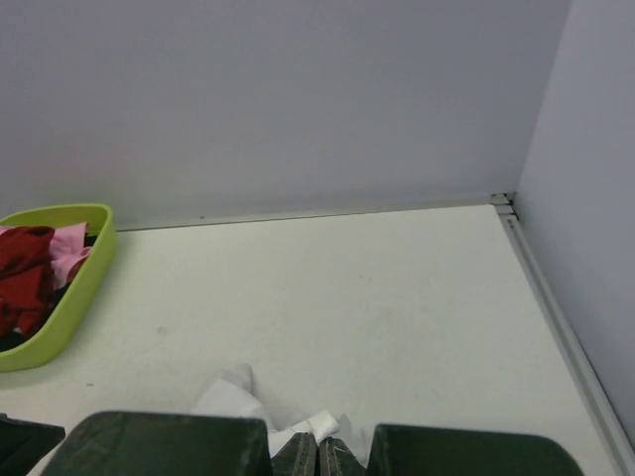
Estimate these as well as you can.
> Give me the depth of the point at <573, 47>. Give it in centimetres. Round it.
around 54 cm
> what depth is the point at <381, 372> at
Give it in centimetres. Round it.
around 52 cm
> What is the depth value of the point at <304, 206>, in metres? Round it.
around 0.76 m
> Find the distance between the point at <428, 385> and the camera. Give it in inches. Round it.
around 20 in
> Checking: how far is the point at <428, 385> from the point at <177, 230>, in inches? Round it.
around 20 in
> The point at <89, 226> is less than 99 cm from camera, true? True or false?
true
